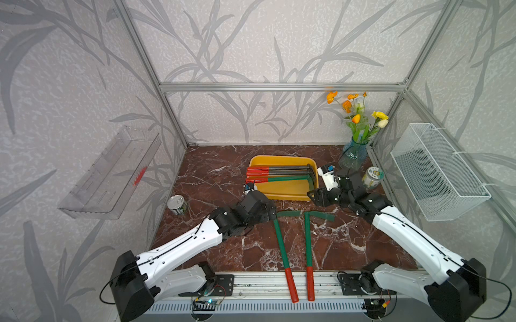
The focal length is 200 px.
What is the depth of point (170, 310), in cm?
70.6
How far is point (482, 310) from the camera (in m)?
0.641
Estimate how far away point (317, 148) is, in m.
1.218
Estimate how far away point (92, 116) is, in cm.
63.3
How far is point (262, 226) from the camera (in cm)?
90.4
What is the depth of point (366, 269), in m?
0.662
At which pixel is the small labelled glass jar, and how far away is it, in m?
(372, 178), 0.976 m
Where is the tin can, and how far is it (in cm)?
(176, 203), 91.9 cm
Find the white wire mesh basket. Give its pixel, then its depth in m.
(448, 193), 0.614 m
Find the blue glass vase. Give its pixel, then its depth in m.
(353, 155), 1.019 m
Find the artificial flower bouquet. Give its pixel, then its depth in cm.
(362, 129), 96.6 cm
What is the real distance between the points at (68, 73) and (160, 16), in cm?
39.5
